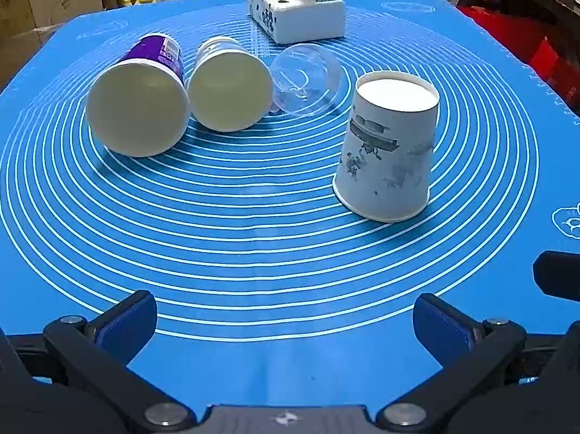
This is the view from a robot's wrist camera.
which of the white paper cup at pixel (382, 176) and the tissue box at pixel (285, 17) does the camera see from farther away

tissue box

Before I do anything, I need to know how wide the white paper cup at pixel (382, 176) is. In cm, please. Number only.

5.3

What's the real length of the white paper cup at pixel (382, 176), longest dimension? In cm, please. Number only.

9.4

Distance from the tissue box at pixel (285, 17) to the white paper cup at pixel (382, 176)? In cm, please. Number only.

27.7

